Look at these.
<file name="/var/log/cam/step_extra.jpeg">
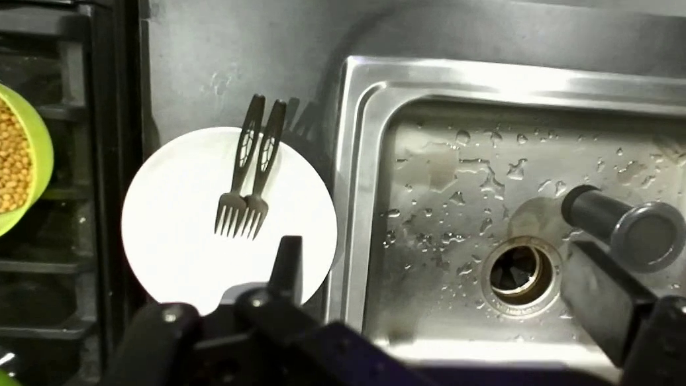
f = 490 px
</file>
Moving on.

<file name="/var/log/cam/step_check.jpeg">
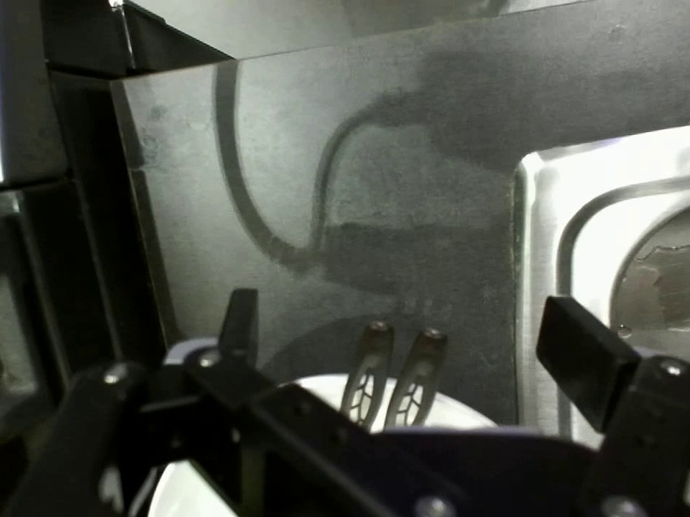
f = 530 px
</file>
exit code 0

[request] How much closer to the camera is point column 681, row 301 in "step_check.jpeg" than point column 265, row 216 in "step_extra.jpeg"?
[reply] 7.1 cm
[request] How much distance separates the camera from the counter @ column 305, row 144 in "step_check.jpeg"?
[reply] 24.7 cm
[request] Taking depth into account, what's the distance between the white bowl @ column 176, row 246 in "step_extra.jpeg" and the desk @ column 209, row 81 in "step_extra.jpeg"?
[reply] 15.3 cm
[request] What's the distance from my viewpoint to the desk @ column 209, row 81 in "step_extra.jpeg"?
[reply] 44.8 cm
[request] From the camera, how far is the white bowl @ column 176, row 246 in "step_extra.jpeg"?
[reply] 43.7 cm
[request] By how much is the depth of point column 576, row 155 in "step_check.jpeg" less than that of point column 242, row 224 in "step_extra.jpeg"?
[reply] 21.8 cm
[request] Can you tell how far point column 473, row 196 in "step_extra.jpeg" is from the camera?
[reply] 61.5 cm
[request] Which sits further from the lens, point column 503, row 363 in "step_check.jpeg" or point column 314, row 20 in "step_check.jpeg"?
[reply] point column 314, row 20 in "step_check.jpeg"
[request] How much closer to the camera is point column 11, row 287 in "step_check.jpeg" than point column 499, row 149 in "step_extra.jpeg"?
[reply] 42.4 cm
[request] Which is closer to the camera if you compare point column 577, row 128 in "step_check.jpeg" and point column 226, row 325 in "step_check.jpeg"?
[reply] point column 226, row 325 in "step_check.jpeg"
